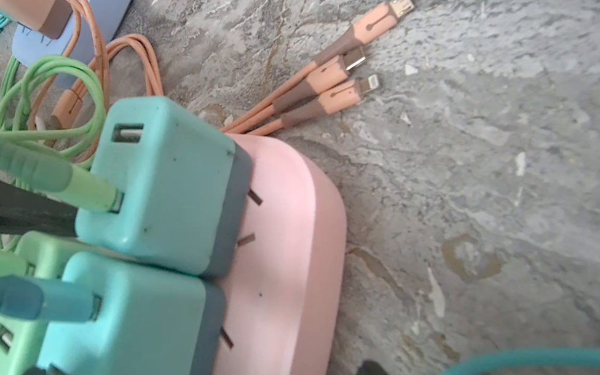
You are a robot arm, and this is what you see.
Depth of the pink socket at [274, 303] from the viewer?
Approx. 4.8in

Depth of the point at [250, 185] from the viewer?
Approx. 5.2in

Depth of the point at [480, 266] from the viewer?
Approx. 5.3in

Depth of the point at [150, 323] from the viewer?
Approx. 3.8in

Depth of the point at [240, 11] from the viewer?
Approx. 8.1in

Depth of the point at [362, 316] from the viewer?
Approx. 5.7in

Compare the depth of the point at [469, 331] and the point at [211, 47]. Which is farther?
The point at [211, 47]

